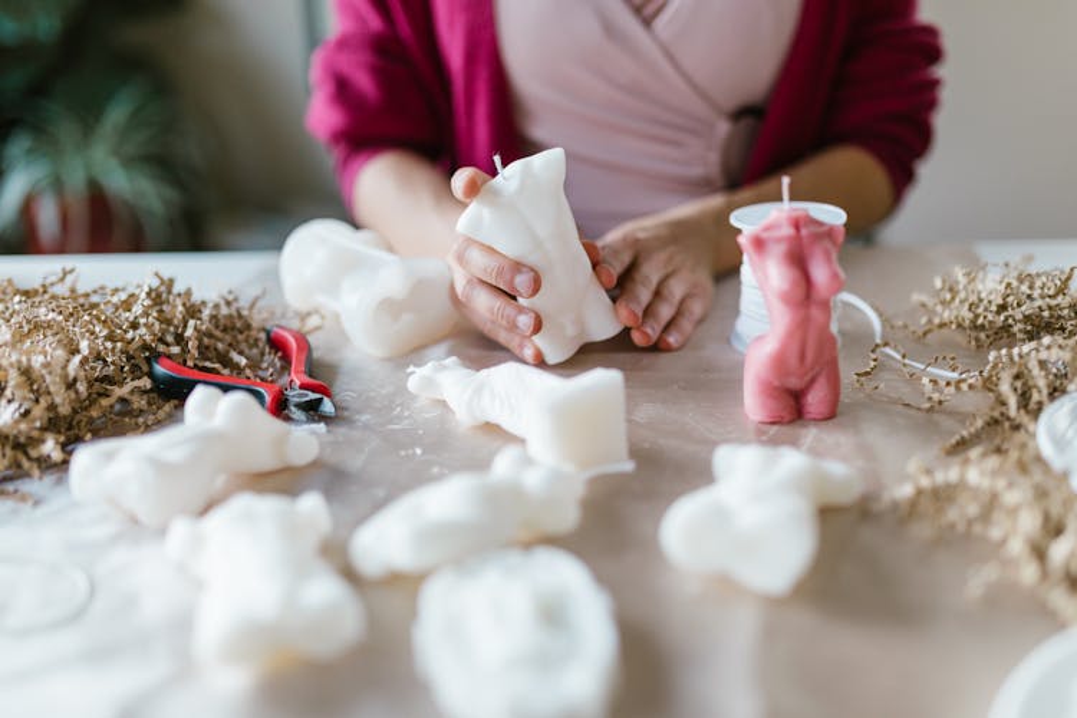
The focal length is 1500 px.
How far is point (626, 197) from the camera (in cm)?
97.9
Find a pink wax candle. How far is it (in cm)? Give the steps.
Position in the image: (790, 310)
Edge pixels: (787, 178), (790, 420)
Size in the image = √((790 - 787)² + (420 - 178)²) = 242 px
True size ≈ 10.7 cm
Depth = focal length × true size / size in the image = 1500 × 10.7 / 242 = 66.3 cm
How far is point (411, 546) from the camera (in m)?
0.57
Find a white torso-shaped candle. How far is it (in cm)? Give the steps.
Position in the image: (543, 249)
Edge pixels: (506, 168), (583, 343)
Size in the image = √((583 - 506)² + (343 - 168)²) = 191 px
True size ≈ 9.3 cm
Depth = focal length × true size / size in the image = 1500 × 9.3 / 191 = 73.0 cm
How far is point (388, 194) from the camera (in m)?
0.92
